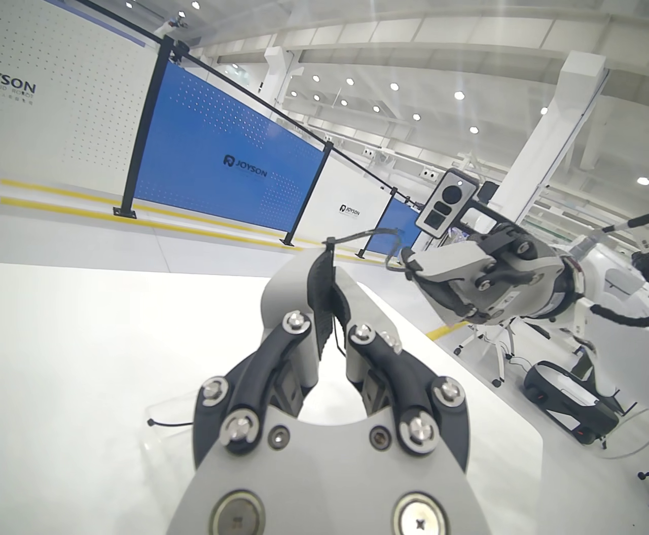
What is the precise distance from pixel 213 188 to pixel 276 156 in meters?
0.58

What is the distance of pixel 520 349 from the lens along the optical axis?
10.375 ft

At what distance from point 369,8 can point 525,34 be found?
7.884 ft

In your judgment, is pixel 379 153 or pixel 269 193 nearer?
pixel 269 193

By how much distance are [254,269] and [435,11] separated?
4.65 meters

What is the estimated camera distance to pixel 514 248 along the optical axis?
153 mm

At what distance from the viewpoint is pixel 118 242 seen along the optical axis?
139.5cm

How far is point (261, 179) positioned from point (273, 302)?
2.22m

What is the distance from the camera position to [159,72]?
1.30 m

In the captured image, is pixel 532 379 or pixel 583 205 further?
pixel 583 205

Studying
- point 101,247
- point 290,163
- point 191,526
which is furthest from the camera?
point 290,163

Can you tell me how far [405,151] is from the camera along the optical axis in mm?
5480

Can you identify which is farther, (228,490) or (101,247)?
(101,247)

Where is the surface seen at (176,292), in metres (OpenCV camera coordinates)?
(-0.242, 0.038, 0.372)

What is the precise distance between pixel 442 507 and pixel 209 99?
81.45 inches

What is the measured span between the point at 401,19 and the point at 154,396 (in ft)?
18.42

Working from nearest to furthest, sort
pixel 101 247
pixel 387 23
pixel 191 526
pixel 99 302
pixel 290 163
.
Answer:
pixel 191 526, pixel 99 302, pixel 101 247, pixel 290 163, pixel 387 23

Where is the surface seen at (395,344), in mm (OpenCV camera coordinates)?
(22, 26, 82)

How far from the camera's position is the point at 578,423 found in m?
1.91

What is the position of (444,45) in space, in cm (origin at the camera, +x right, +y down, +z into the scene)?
(175.7, -346.1, 353.6)

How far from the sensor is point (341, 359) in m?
0.41

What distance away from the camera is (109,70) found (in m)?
1.18

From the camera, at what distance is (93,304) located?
282mm
